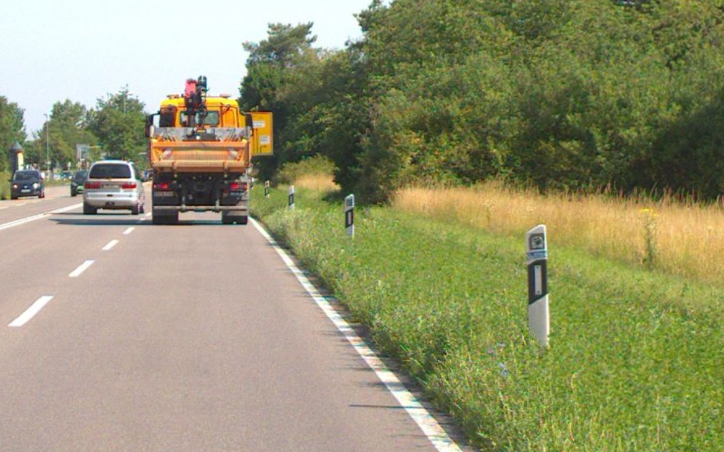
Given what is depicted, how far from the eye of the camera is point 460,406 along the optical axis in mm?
17662

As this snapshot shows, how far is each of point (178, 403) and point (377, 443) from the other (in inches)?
110

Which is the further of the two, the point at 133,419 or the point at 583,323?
the point at 583,323

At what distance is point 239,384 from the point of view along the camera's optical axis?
19595 mm

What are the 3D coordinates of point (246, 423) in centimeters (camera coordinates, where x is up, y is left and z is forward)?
(-118, 70, 1687)

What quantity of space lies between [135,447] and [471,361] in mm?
3626

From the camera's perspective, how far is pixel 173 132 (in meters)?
69.7

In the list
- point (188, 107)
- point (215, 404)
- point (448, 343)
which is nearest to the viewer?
point (215, 404)

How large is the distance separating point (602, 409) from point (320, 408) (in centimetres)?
396

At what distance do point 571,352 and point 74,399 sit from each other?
339 centimetres

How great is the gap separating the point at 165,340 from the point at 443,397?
6.43 m

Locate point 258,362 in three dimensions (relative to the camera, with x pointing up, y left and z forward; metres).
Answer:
(-1.05, 0.81, 21.79)

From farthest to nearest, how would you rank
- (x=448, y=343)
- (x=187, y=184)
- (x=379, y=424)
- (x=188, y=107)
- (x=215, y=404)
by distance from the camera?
(x=188, y=107) → (x=187, y=184) → (x=448, y=343) → (x=215, y=404) → (x=379, y=424)

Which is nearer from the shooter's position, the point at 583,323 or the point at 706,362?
the point at 706,362

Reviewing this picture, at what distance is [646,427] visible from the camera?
13.8 meters

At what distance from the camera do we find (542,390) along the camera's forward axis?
15013 mm

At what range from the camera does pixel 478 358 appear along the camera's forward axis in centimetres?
1739

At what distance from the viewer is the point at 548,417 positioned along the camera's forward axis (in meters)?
14.8

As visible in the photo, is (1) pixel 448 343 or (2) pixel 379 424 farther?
(1) pixel 448 343

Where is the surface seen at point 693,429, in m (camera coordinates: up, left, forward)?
(-0.89, -1.46, 12.36)

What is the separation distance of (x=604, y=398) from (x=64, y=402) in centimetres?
499

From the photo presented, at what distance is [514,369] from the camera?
53.1ft

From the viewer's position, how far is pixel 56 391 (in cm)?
1891
